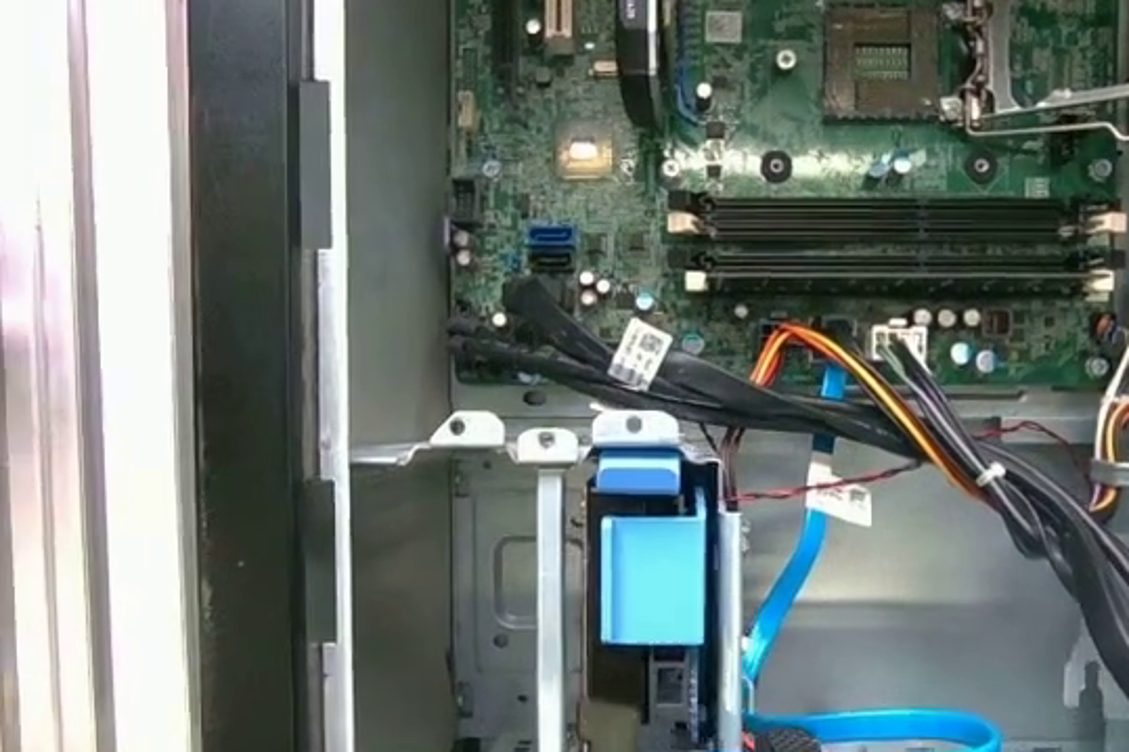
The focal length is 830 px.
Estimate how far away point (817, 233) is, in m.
0.297
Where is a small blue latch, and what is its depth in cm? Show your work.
Location: (654, 556)
Endpoints: (653, 518), (653, 644)
Size in the image = 644 - 518 = 126 px
Real size: about 2.6 cm
Distance from the camera = focal length * real size / size in the image = 830 * 2.6 / 126 = 17.1 cm
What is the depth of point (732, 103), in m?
0.304
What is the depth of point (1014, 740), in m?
0.328
